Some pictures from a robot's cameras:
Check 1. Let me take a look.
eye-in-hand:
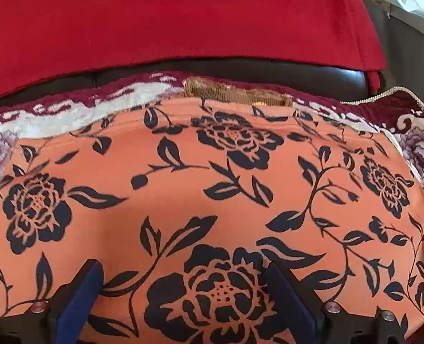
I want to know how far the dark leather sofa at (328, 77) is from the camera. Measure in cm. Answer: About 41.7 centimetres
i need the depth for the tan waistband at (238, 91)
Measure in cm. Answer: About 23.8 centimetres
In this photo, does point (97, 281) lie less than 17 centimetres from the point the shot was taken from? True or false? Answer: True
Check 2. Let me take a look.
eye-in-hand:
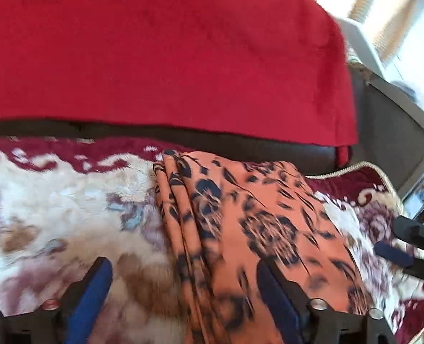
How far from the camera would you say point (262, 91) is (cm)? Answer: About 41.0 centimetres
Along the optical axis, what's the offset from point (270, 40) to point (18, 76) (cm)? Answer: About -17.4 centimetres
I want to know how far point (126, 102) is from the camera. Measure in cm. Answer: About 31.1 centimetres
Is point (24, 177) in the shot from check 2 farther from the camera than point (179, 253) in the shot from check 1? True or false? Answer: True
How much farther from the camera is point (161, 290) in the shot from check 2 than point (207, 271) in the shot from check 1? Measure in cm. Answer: 4.7 centimetres
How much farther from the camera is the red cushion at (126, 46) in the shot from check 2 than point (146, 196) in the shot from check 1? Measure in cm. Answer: 15.2 centimetres
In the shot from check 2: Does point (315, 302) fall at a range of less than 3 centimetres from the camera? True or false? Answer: False
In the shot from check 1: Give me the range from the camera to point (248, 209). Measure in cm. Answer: About 13.3 centimetres
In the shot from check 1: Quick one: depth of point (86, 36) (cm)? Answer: About 28.3 centimetres
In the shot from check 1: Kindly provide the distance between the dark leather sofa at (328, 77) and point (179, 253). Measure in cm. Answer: About 49.2 centimetres
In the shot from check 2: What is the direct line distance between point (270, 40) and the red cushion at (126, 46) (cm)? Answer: About 28.2 centimetres
